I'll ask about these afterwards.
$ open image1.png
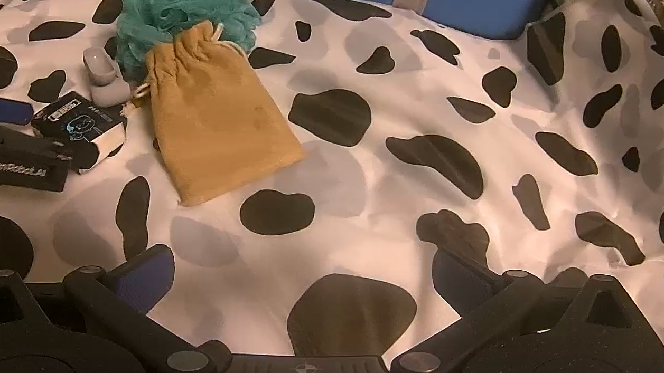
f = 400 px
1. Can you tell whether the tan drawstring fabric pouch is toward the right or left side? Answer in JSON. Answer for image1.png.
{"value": "left"}
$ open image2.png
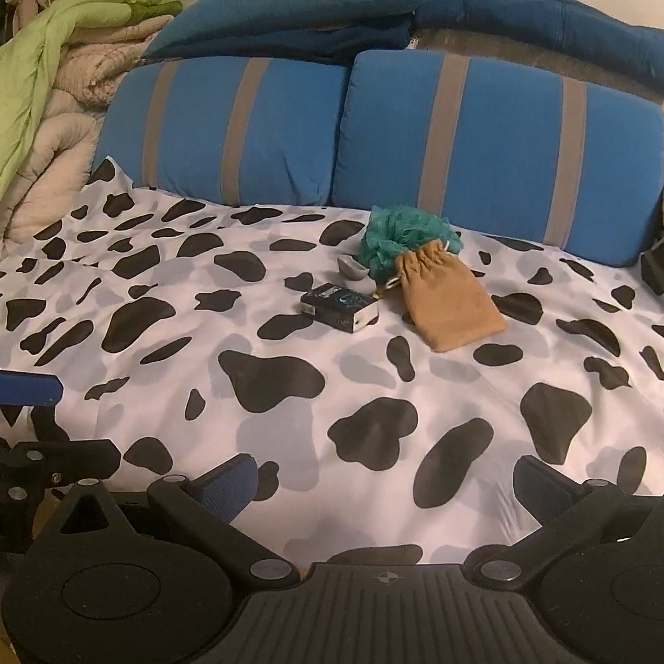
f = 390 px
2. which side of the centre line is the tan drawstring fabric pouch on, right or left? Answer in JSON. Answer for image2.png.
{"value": "right"}
